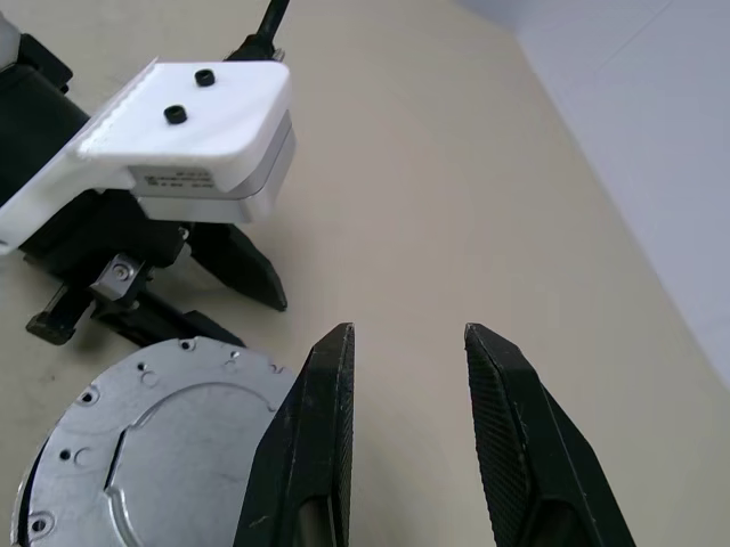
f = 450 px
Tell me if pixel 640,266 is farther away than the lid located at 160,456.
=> Yes
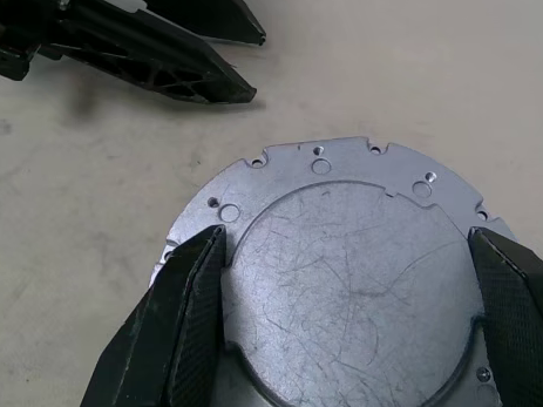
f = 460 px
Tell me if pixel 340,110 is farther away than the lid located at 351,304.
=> Yes
